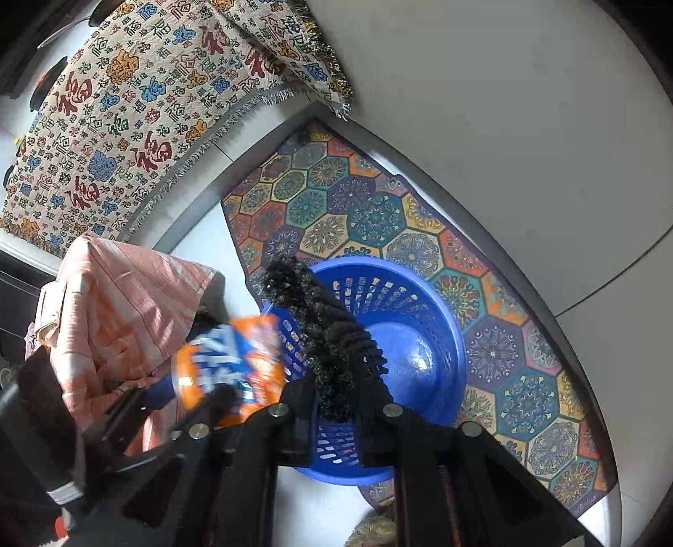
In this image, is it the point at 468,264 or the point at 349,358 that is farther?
the point at 468,264

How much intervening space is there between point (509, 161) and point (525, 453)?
466 mm

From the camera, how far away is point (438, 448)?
2.39 inches

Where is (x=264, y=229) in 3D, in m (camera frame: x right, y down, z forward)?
(-0.193, -0.171, 0.700)

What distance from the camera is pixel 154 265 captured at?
47.0cm

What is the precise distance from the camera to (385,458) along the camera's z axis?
0.061 meters

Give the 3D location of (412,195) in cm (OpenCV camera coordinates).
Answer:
(18.3, -21.5, 54.5)

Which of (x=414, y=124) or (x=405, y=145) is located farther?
(x=405, y=145)

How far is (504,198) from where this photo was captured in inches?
10.25

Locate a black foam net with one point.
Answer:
(319, 319)

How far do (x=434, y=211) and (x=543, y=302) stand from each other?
298 mm

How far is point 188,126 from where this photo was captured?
54.1cm

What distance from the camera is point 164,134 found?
516 millimetres

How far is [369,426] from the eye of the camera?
7.1 cm

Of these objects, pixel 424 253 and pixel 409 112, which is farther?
pixel 424 253

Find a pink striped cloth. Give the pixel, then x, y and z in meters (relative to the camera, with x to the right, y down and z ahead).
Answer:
[121, 294], at (-0.324, 0.007, 0.301)

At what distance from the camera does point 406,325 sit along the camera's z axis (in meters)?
0.424

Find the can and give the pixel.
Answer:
[223,362]

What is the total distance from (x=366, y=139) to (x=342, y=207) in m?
0.229

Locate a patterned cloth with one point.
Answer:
(126, 105)

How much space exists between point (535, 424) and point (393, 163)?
65.4cm
